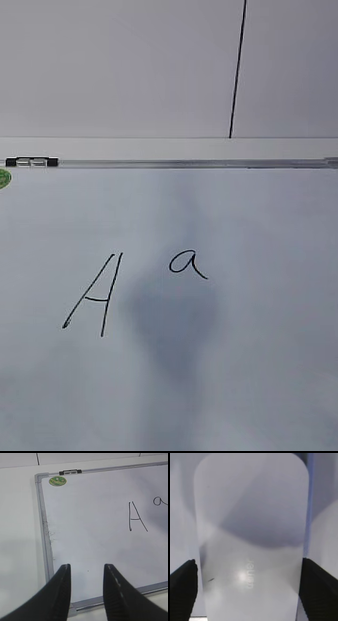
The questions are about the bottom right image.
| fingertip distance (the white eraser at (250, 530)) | 31 millimeters. |
